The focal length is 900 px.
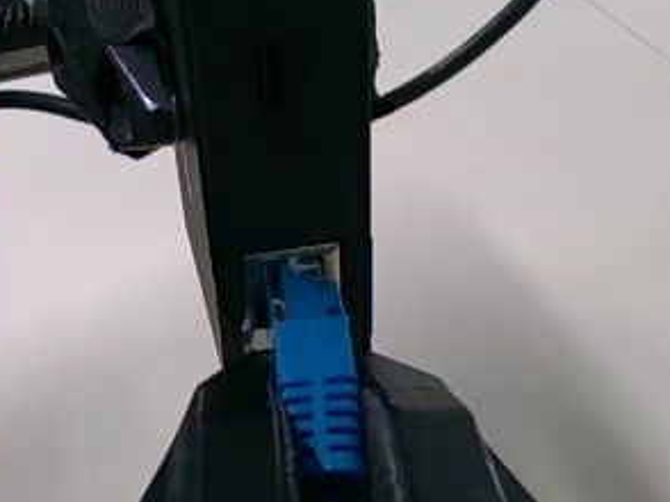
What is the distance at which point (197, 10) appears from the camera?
0.307ft

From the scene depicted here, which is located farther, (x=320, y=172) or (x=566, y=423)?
(x=566, y=423)

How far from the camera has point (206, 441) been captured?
0.234 ft

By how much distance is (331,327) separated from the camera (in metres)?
0.087

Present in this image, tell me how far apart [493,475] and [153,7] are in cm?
7.4

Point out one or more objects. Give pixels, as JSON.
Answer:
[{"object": "blue cable", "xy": [320, 393]}]

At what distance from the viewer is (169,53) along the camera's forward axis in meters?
0.107

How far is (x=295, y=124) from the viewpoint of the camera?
0.334ft

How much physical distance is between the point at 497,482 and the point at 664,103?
40.5 centimetres

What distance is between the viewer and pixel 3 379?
16.45 inches

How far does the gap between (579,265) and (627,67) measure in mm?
141

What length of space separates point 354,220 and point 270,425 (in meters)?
0.040

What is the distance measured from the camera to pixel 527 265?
1.258 ft

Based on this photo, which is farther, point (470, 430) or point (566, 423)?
point (566, 423)

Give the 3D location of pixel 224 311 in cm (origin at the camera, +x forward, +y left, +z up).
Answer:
(10.9, 1.4, -0.7)

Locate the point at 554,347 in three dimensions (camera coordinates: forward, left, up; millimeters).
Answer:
(347, -81, -37)

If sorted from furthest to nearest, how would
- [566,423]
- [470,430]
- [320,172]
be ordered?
[566,423] > [320,172] > [470,430]

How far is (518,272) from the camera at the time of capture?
15.02 inches
